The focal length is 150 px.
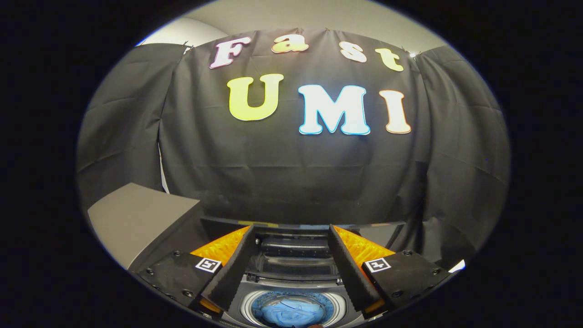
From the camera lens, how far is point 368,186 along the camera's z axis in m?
0.73

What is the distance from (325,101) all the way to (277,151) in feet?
1.27

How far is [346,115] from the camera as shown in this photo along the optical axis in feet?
2.17

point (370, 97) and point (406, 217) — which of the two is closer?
point (370, 97)

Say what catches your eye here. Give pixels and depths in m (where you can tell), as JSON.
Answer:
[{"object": "black cloth wall", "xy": [291, 173], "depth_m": 0.768}, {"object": "washing machine", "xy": [291, 273]}]

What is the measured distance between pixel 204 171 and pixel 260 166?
14.04 inches

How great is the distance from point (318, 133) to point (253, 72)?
0.58m

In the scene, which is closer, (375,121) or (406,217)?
(375,121)

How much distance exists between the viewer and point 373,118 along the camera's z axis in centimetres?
64.4

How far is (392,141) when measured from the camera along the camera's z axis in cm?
65.8

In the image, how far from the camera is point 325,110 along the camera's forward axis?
67.2cm

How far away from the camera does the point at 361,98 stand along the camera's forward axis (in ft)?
2.06

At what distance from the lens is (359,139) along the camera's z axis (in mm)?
681

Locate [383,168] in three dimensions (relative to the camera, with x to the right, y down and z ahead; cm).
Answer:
(46.4, -1.2, 69.7)

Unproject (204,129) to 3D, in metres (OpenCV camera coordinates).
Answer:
(-0.524, -0.272, 0.712)

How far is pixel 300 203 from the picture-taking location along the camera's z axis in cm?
79.8

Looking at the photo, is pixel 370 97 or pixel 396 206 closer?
pixel 370 97

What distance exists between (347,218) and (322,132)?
1.865ft
